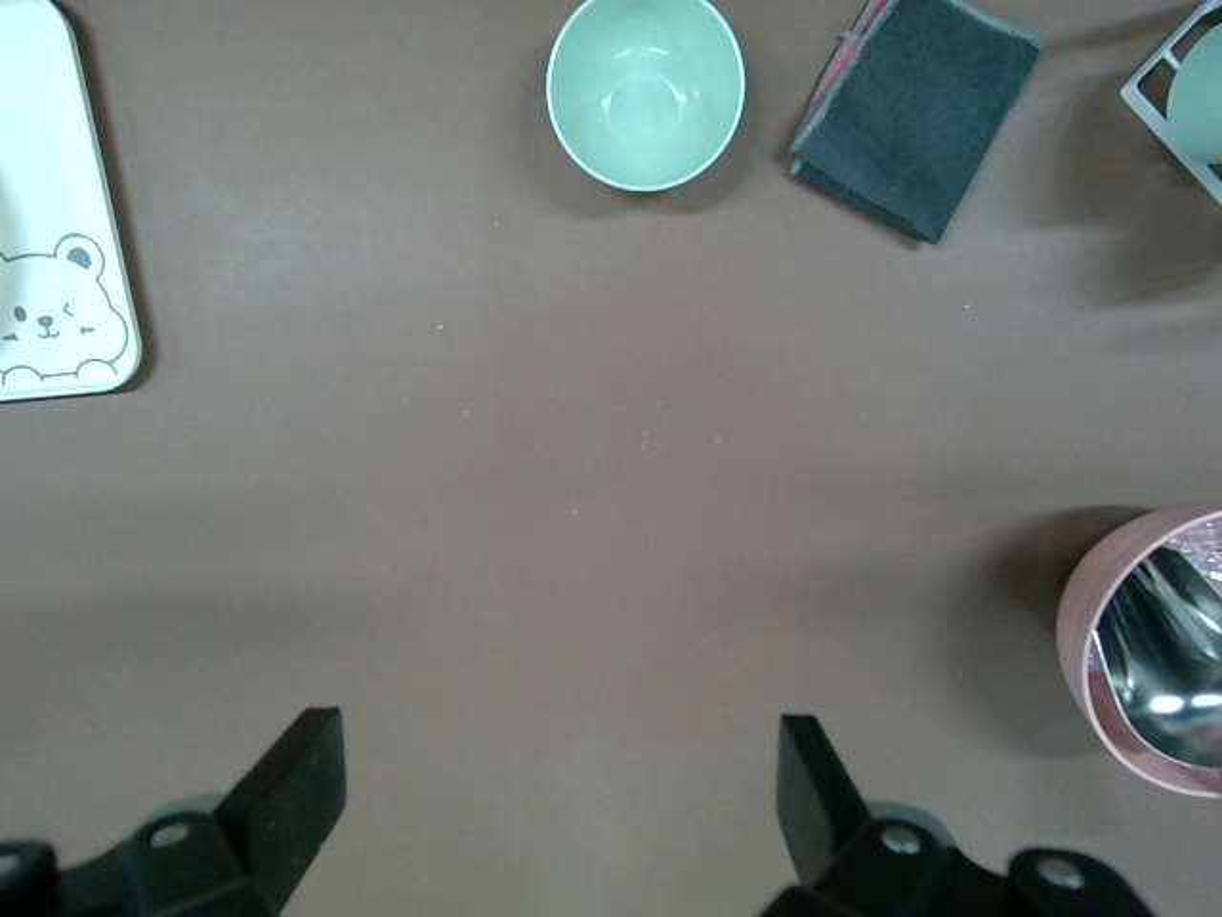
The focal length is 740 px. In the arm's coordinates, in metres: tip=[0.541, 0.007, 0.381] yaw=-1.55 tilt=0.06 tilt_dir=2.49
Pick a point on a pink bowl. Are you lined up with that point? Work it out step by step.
Pink bowl: pixel (1114, 558)
Where the gripper would land: (614, 460)
Gap right in the picture ≈ 0.322 m
Gap up in the picture ≈ -0.054 m
Picture right, in the arm's axes = (cos(yaw), sin(yaw)) = (cos(-1.55), sin(-1.55)) = (0.021, -1.000)
Picture up, in the arm's axes = (-sin(yaw), cos(yaw)) = (1.000, 0.021)
Move = gap right × picture right + gap up × picture up = 0.322 × (0.021, -1.000) + (-0.054) × (1.000, 0.021) = (-0.047, -0.323) m
New position = tip + move = (0.541, 0.007) + (-0.047, -0.323) = (0.494, -0.316) m
Distance to move = √((-0.047)² + (-0.323)²) = 0.326 m
Lined up (within 0.02 m)? 0.326 ≥ 0.02, so no
